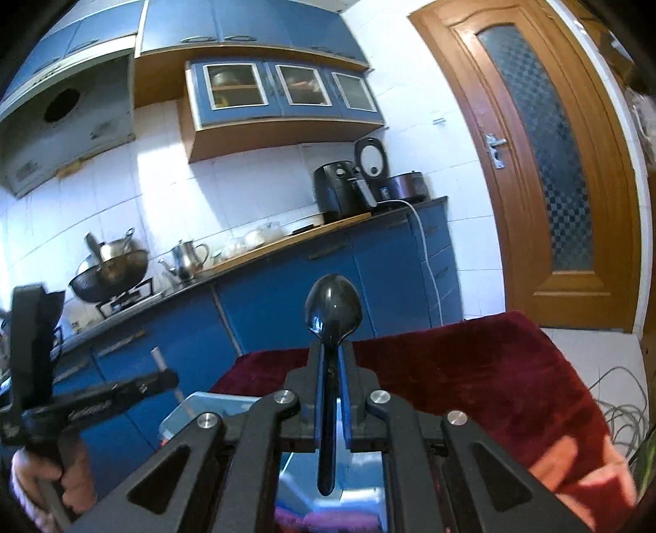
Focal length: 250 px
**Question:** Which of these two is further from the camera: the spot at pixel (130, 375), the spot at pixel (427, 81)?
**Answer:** The spot at pixel (427, 81)

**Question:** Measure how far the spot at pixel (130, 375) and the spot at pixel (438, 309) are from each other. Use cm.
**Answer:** Around 130.8 cm

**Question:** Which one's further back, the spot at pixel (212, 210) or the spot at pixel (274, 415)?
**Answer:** The spot at pixel (212, 210)

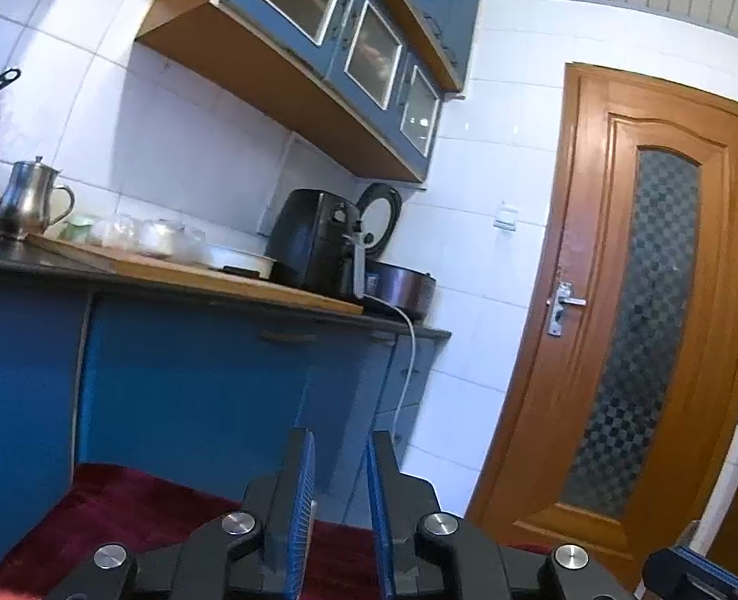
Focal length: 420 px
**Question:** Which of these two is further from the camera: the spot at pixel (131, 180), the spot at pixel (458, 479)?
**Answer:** The spot at pixel (458, 479)

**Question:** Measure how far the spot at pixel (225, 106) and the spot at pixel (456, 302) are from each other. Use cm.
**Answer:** Around 100.8 cm

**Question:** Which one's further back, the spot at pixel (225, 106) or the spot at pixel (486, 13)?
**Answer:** The spot at pixel (486, 13)

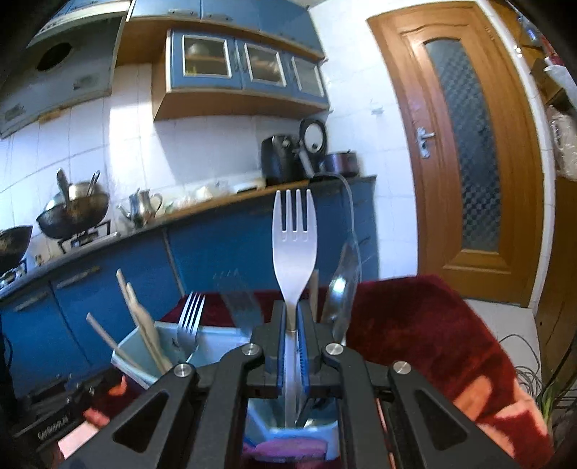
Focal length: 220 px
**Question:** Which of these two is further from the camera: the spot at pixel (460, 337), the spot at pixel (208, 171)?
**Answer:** The spot at pixel (208, 171)

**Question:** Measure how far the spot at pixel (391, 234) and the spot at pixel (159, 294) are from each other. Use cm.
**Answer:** Around 134.3 cm

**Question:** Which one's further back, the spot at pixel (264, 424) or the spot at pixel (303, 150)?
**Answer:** The spot at pixel (303, 150)

